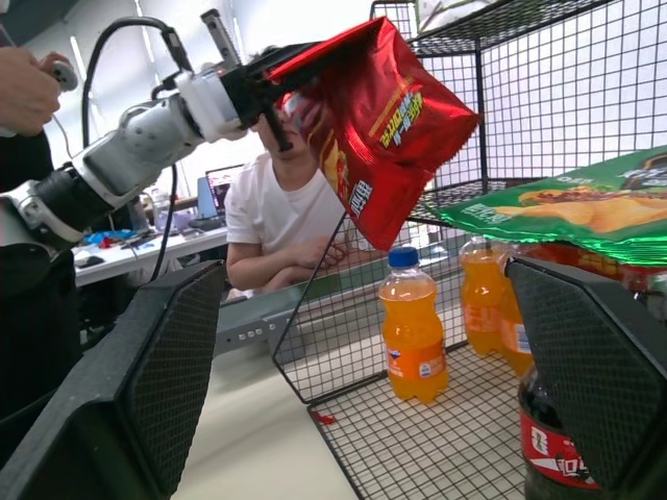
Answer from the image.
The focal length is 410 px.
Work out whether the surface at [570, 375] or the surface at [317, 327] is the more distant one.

surface at [317, 327]

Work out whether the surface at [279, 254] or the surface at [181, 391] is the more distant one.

surface at [279, 254]

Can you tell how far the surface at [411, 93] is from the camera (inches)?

10.3

